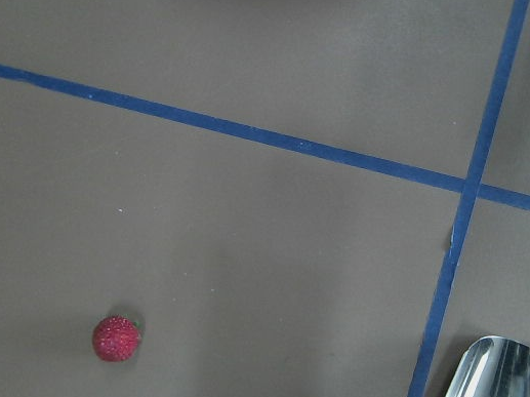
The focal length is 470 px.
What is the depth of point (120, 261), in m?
0.352
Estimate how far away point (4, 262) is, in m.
0.360
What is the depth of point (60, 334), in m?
0.354
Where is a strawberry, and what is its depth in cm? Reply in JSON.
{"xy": [115, 336], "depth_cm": 32.3}
